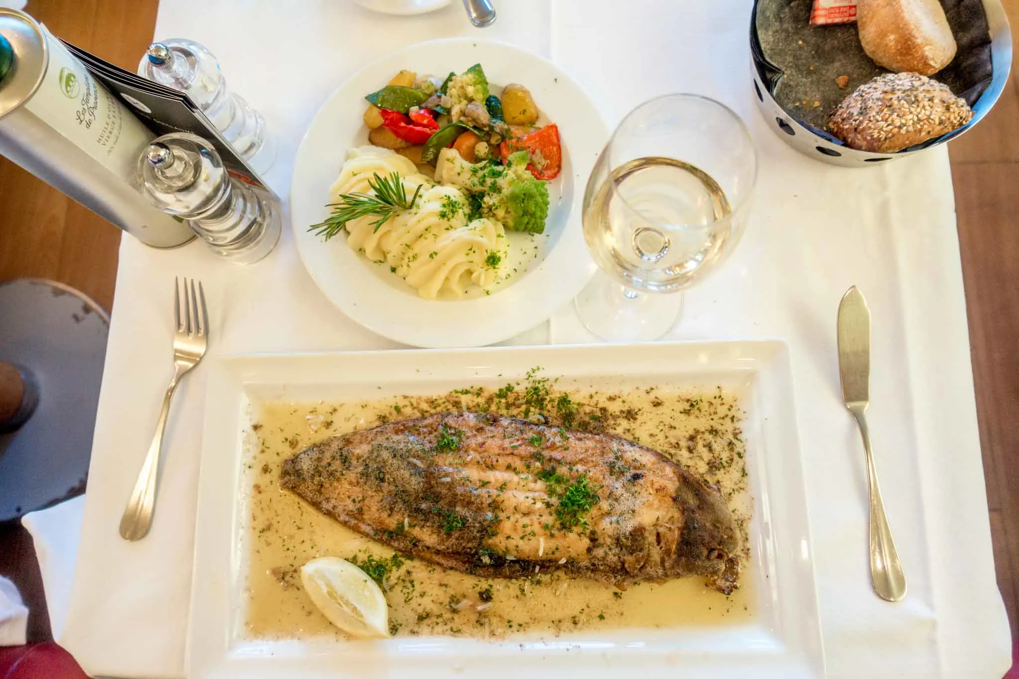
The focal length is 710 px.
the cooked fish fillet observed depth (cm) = 46
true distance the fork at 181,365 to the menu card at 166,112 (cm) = 17
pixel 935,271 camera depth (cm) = 49
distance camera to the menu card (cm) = 44
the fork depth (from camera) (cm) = 50
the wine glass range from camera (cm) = 43
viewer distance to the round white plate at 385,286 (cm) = 50
